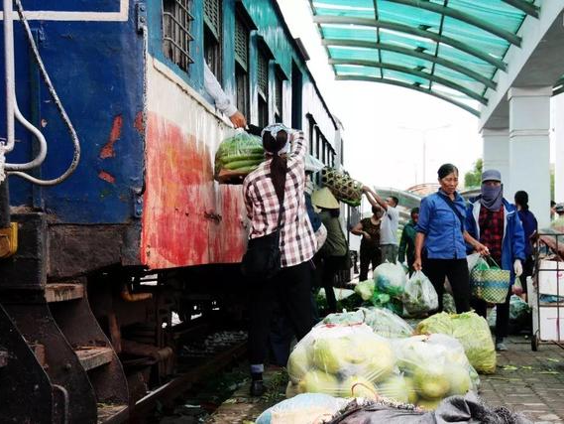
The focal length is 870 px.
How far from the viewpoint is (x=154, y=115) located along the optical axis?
14.8ft

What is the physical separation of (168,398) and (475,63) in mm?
15119

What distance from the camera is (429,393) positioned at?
482cm

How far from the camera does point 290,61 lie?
34.4 feet

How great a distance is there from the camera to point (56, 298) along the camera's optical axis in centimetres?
391

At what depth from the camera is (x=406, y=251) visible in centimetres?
1494

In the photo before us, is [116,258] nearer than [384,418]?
No

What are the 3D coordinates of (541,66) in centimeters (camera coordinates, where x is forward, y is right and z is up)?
(1568, 472, 265)

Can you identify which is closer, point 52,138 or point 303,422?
point 303,422

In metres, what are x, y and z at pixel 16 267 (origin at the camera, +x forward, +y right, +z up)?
(3.76, -1.15, -0.24)

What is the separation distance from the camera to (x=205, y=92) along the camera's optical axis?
598 centimetres

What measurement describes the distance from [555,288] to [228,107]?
345cm

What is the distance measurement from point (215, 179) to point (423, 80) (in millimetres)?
17785

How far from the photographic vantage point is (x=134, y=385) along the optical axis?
5.23 m

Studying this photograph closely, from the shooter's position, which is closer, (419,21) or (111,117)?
(111,117)

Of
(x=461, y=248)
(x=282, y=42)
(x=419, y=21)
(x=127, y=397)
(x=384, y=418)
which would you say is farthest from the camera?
(x=419, y=21)

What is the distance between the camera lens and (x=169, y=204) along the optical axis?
4.81 meters

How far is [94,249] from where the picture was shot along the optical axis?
4275mm

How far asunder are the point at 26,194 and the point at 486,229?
204 inches

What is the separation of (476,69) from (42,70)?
1764cm

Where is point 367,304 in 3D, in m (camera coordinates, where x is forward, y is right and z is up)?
(11.75, 1.16, -1.25)

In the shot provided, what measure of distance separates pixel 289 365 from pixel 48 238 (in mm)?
1594

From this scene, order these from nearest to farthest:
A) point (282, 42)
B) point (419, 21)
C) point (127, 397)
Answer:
point (127, 397)
point (282, 42)
point (419, 21)
